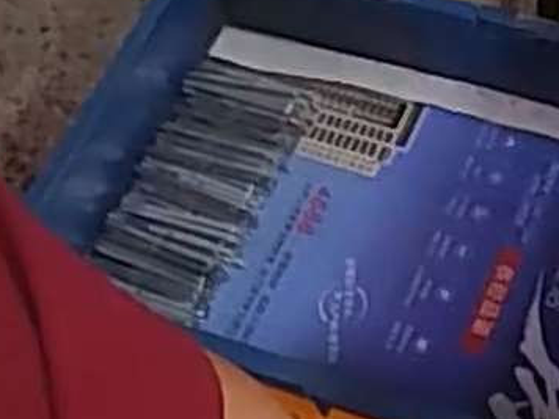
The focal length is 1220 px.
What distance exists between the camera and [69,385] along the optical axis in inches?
11.67

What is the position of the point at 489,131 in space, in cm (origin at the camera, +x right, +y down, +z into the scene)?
(14.0, -5.3, 80.7)

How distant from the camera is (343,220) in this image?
0.800 m

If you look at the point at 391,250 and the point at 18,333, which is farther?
the point at 391,250

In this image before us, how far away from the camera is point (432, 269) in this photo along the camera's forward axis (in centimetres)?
76.8

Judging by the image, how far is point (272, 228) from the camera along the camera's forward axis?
79.0 centimetres

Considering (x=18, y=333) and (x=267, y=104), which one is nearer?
(x=18, y=333)

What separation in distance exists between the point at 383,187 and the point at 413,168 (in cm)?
2.4

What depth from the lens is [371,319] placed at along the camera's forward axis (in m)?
0.758

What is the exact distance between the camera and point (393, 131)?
81.2 cm

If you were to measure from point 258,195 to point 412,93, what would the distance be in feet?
0.423

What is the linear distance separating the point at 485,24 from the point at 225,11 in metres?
0.187

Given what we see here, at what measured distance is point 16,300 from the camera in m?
0.282

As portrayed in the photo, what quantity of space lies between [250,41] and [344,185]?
131 mm

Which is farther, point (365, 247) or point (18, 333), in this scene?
point (365, 247)

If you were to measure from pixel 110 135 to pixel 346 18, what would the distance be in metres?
0.174

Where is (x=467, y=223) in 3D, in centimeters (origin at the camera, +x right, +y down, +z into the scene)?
(12.1, 0.9, 78.0)

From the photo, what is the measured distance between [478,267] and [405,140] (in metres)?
0.104

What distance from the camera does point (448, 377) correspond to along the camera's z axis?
28.79 inches

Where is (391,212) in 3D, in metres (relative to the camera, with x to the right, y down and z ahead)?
(0.073, 0.002, 0.794)

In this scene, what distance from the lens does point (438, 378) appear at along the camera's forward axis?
0.731 meters
